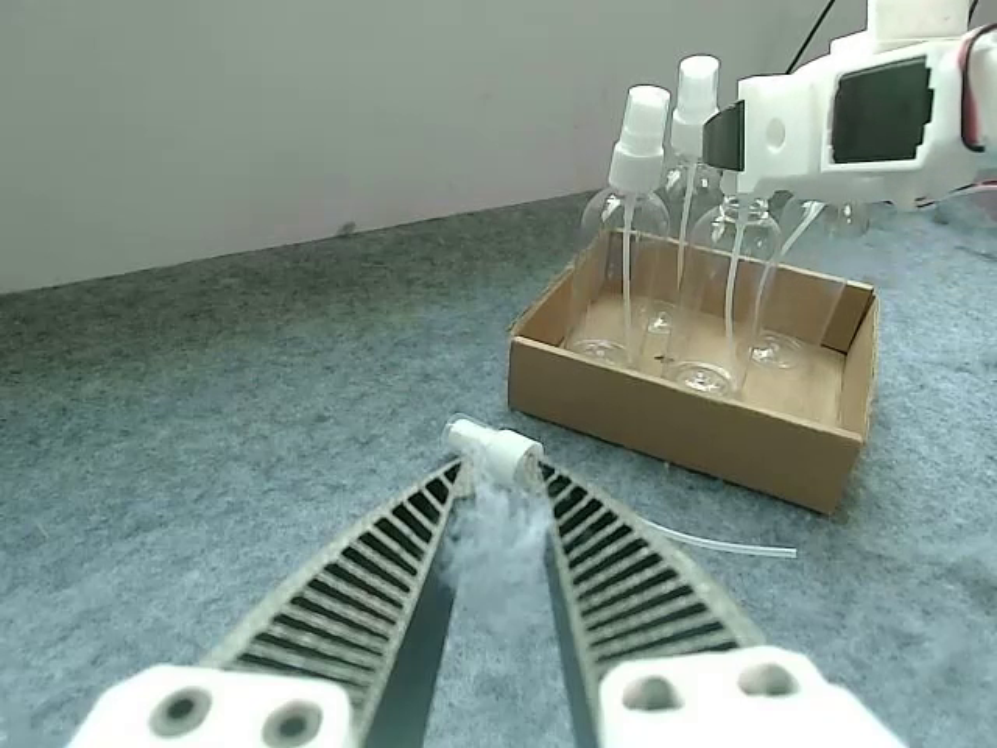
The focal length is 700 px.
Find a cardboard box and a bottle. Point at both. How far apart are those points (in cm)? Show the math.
Cardboard box: at (787, 440), depth: about 28.6 cm
Bottle: at (625, 222), depth: about 32.4 cm
Gap in the image plane: about 11.3 cm
Depth gap = 32.4 - 28.6 = 3.8 cm
Distance = sqrt(gap in the image plane^2 + depth gap^2) = sqrt(11.3^2 + 3.8^2) = 11.9 cm
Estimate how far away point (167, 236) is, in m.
0.431
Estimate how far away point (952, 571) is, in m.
0.278
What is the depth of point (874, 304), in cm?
37.7
